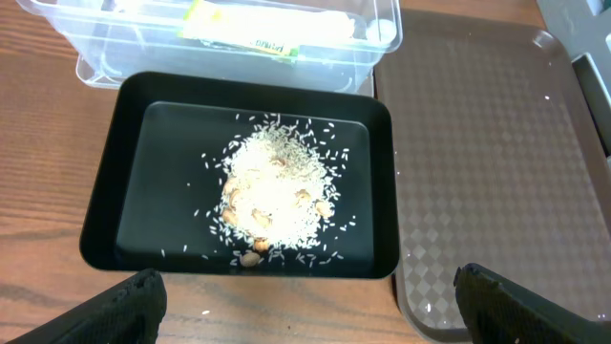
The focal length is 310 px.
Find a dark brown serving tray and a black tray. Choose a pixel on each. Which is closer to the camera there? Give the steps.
Dark brown serving tray: pixel (503, 182), depth ≈ 37.0 cm
Black tray: pixel (175, 122), depth ≈ 32.7 cm
Depths: 32.7 < 37.0
Answer: black tray
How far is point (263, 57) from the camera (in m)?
0.29
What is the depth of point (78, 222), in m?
0.28
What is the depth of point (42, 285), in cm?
26.4
